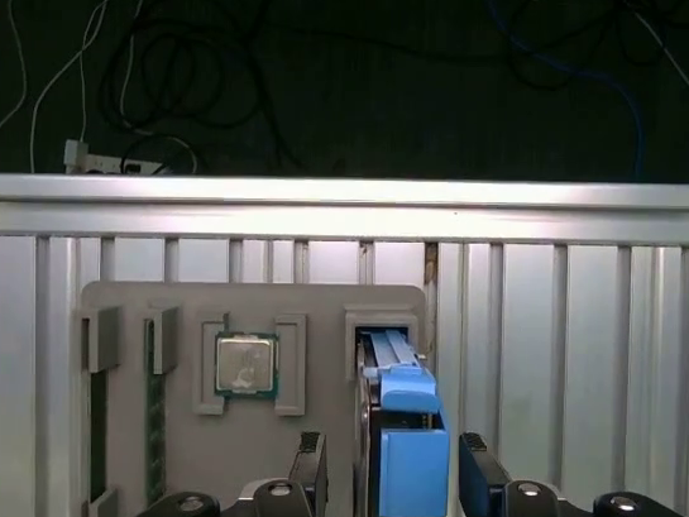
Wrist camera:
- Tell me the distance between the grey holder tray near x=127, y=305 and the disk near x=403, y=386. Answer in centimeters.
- It's about 21.4 centimeters.
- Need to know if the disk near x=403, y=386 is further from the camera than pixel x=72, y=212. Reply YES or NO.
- NO
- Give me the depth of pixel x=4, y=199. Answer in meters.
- Looks like 0.314 meters.
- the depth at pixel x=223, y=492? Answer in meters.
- That's 0.303 meters.
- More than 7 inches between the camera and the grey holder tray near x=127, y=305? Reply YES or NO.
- YES
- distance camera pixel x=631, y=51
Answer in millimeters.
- 1107 millimeters, roughly.
